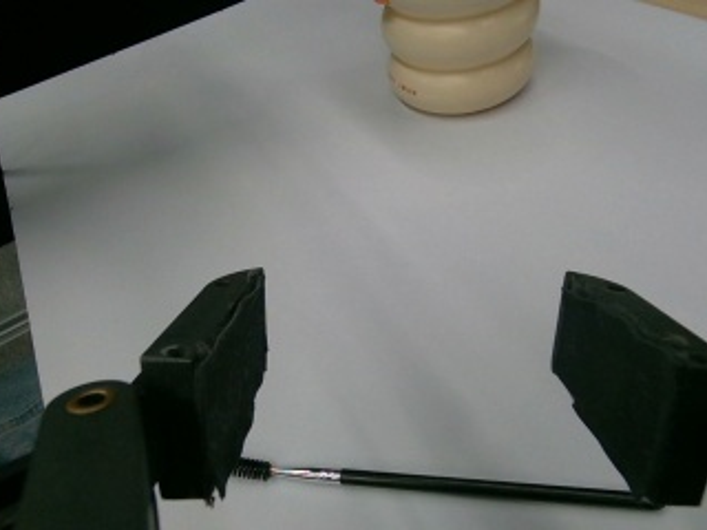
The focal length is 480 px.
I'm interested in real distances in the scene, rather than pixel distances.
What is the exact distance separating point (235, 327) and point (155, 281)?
0.737 feet

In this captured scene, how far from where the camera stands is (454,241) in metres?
0.257

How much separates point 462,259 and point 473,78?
129 millimetres

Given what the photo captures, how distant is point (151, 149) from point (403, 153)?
0.673 ft

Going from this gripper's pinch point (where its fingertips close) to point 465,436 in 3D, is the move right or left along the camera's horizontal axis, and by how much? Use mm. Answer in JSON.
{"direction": "right", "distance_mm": 33}

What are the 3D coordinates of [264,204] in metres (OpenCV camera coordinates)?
(-0.057, -0.039, 0.309)

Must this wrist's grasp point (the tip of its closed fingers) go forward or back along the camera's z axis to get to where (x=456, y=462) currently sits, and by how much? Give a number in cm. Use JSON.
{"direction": "forward", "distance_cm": 7.3}

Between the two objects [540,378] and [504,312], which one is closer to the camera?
[540,378]

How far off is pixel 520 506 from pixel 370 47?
1.229ft

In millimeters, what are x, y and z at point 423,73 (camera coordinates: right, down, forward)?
(45, -124, 311)

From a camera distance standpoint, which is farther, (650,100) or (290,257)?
(650,100)

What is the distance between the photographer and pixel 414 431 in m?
0.196

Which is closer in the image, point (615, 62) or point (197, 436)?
point (197, 436)

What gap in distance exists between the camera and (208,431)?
0.070 meters

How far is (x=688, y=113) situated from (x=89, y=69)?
55.0 centimetres

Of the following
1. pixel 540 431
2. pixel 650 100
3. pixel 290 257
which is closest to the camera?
pixel 540 431

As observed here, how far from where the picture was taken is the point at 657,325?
0.076m

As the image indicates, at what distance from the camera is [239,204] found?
314 mm

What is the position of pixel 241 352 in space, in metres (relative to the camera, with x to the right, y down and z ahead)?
(-0.019, 0.015, 0.085)

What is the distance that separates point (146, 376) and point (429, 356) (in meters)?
0.164

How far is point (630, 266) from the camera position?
0.226m

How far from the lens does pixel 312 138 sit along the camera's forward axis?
347 millimetres

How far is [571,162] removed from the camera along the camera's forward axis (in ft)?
0.917

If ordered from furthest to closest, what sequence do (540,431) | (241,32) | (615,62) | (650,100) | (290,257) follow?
(241,32) → (615,62) → (650,100) → (290,257) → (540,431)

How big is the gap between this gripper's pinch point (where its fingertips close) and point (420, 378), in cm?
11.0

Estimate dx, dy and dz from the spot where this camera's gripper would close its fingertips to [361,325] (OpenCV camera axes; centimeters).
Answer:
(-0.7, 2.3, 12.3)

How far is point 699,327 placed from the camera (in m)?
0.200
